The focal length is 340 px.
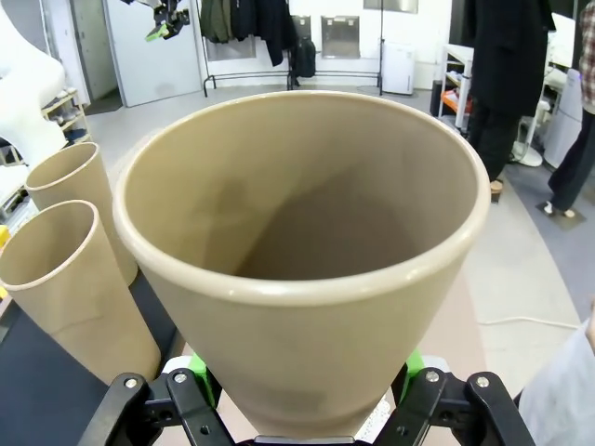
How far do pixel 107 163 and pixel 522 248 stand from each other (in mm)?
3076

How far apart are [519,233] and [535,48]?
1.02 m

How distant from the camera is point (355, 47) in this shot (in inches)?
133.85

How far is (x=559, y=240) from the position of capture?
1.58m

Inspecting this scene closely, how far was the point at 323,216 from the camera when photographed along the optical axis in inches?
4.96

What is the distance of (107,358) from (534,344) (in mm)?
1507

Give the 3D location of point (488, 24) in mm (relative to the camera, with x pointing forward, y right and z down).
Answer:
(1333, 1000, -1119)

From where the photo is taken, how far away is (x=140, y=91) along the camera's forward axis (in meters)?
3.60

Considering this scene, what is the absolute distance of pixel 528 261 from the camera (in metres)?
1.48

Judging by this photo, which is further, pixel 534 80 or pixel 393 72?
pixel 393 72

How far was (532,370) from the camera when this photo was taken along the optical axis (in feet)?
3.45

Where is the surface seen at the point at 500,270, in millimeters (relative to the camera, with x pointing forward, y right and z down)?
(1456, 991, 172)

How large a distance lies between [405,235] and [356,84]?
156.20 inches

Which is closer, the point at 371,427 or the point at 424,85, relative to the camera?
the point at 371,427

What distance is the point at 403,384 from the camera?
0.10m

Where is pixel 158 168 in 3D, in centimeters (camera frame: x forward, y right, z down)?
(8.7, -3.9, -1.9)

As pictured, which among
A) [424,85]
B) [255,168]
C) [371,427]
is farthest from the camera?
[424,85]

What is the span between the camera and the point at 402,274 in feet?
0.18

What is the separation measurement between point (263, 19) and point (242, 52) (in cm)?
61.6

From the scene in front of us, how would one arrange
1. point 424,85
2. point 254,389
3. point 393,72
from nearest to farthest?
point 254,389 < point 393,72 < point 424,85

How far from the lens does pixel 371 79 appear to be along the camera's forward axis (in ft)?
11.79

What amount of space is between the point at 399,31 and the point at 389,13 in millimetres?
241

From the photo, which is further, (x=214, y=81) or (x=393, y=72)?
(x=214, y=81)
